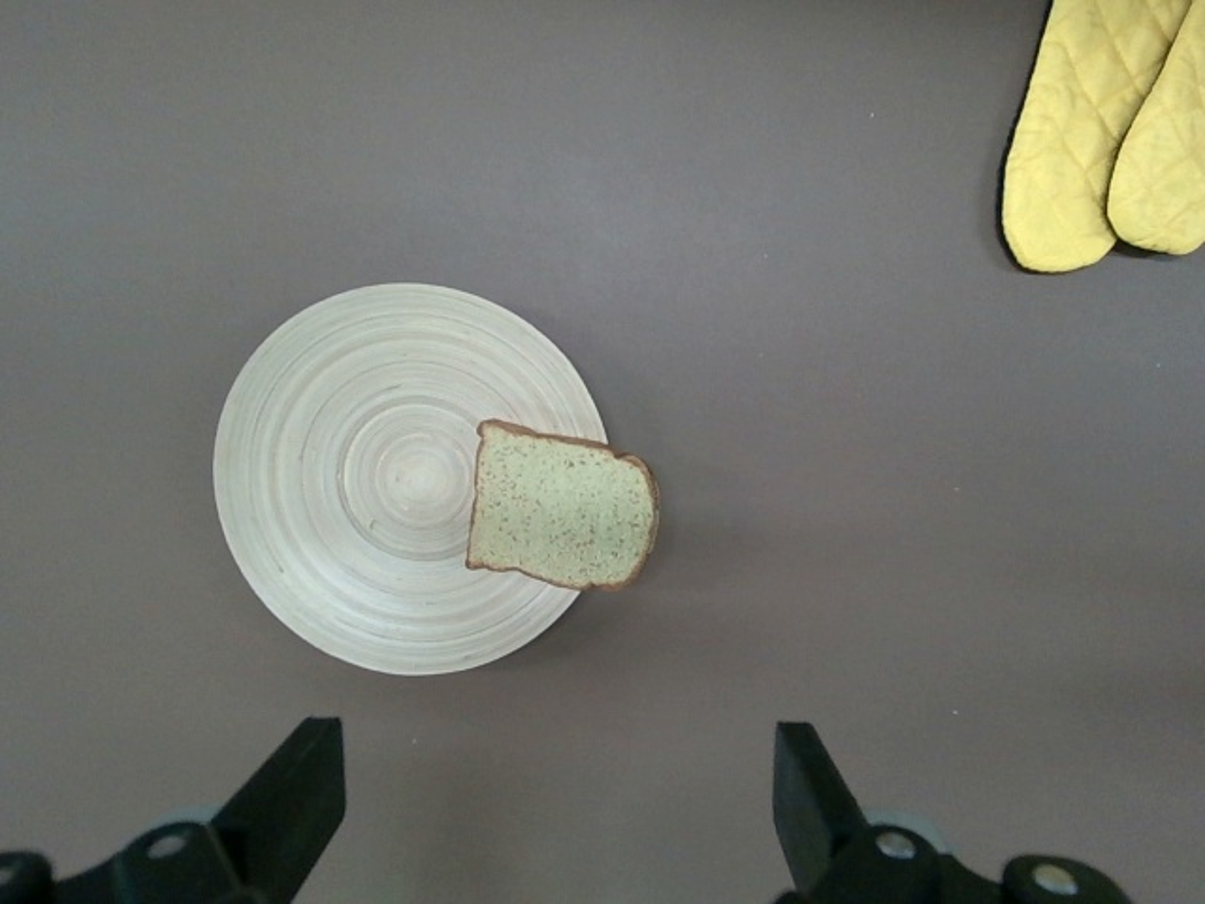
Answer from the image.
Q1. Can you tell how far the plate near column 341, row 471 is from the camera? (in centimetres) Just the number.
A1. 57.4

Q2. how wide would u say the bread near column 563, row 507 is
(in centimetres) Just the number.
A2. 14.4

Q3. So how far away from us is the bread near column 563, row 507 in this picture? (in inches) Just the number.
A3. 21.2

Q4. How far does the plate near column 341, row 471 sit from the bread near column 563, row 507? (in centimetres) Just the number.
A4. 18.3

